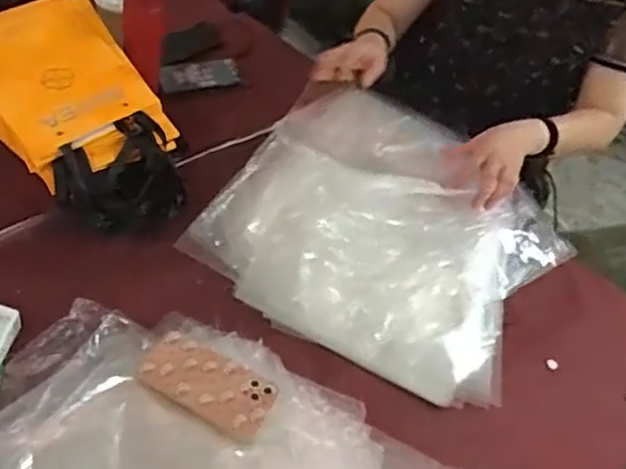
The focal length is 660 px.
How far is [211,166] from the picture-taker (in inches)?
39.95

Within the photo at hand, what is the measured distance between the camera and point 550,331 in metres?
0.967

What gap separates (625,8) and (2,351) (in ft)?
3.420

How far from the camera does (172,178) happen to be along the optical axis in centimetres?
91.2

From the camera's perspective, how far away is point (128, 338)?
798 millimetres

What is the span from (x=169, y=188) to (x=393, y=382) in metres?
0.389

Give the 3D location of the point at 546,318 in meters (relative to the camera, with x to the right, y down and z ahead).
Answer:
(0.308, 0.112, 0.978)

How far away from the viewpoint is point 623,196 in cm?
218.3

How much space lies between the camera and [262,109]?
1.082 m

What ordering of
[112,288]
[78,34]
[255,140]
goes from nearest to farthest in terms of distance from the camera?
[112,288]
[78,34]
[255,140]

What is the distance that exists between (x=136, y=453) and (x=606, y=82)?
95.6cm

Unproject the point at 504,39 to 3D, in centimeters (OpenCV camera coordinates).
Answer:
(32.1, -33.8, 120.3)

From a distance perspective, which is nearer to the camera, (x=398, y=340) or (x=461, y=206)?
(x=398, y=340)

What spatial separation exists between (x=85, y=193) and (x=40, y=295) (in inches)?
5.97

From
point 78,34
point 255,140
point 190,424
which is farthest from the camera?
point 255,140

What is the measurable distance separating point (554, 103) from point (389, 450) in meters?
0.747

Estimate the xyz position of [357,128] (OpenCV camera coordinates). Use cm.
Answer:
(6.7, -17.3, 109.6)

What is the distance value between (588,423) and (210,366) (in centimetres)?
46.6

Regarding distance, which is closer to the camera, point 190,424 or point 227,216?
point 190,424

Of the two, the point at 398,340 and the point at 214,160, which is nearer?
the point at 398,340

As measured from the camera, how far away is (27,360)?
74.7 cm

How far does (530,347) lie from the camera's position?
36.95 inches

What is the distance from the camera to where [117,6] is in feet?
3.324
